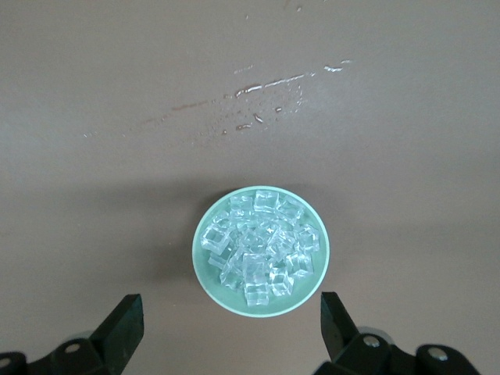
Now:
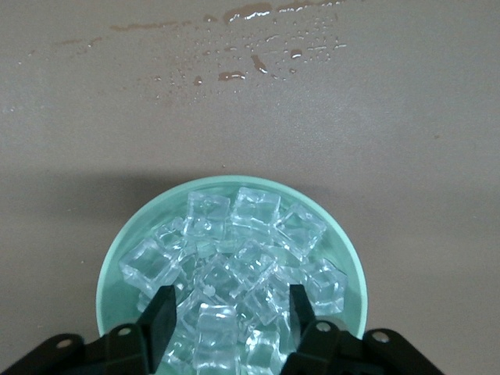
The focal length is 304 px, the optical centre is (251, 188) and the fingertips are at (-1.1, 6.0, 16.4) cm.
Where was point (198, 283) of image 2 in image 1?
[240, 245]
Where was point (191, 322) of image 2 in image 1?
[238, 266]
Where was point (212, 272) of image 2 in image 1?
[247, 238]
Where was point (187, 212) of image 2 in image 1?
[229, 207]
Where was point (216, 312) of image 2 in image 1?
[252, 256]
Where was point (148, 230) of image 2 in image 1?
[210, 219]
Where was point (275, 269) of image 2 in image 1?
[280, 232]
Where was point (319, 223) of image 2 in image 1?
[300, 205]
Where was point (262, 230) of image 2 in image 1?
[271, 211]
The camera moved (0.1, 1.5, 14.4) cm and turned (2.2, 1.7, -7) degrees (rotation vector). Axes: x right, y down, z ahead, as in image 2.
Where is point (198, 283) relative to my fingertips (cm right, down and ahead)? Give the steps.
In image 1: (240, 245)
Lens distortion: small
With the camera's turn undone = (240, 245) rotated by (-2.2, -1.7, 7) degrees = (223, 255)
Shift in y = 255 - 283 = -28 px
Pixels from centre = 255 - 188 = 67 px
Depth = (focal length × move down - pixels from centre × move ahead) / shift = (304 × 1.5 - 67 × 14.4) / (-28) = (456 - 964.8) / (-28) = -508.8 / (-28) = 18.2 cm
Right of the camera = (x - centre x) × depth / focal length = (198 - 251) × 18.2 / 304 = -3.2 cm
Down from the camera = (y - centre y) × depth / focal length = (283 - 188) × 18.2 / 304 = 5.7 cm
Offset = (right, down, depth) - fingertips = (-3.2, 5.7, 18.2) - (-1.1, 6.0, 16.4) = (-2.1, -0.3, 1.8) cm
Between the fingers? no
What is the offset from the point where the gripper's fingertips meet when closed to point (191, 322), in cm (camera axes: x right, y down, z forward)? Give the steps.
In image 1: (238, 266)
Lens distortion: small
With the camera's turn undone = (238, 266) rotated by (-2.2, -1.7, 7) degrees = (219, 276)
Shift in y = 276 - 322 = -46 px
Pixels from centre = 276 - 188 = 88 px
Depth = (focal length × move down - pixels from centre × move ahead) / shift = (304 × 1.5 - 88 × 14.4) / (-46) = (456 - 1267.2) / (-46) = -811.2 / (-46) = 17.6 cm
Right of the camera = (x - centre x) × depth / focal length = (191 - 251) × 17.6 / 304 = -3.5 cm
Down from the camera = (y - centre y) × depth / focal length = (322 - 188) × 17.6 / 304 = 7.8 cm
Offset = (right, down, depth) - fingertips = (-3.5, 7.8, 17.6) - (-1.1, 6.0, 16.4) = (-2.4, 1.8, 1.2) cm
Between the fingers? no
